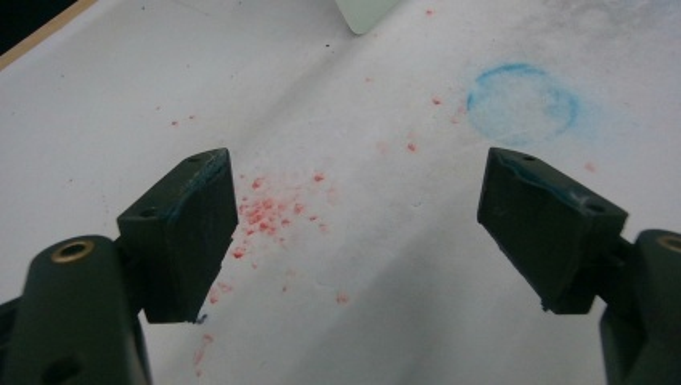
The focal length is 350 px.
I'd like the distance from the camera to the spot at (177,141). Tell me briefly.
20.8 centimetres, roughly.
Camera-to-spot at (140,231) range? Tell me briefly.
Close to 7.1 centimetres.
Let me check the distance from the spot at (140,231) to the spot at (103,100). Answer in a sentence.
I'd say 23.5 centimetres.
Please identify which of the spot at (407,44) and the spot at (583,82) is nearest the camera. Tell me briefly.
The spot at (583,82), I think.
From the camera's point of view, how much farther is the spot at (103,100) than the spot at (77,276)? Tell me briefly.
By about 18.9 centimetres.
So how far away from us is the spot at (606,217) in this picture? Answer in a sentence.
The depth is 7.0 centimetres.
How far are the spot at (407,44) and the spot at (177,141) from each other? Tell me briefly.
About 14.7 centimetres apart.
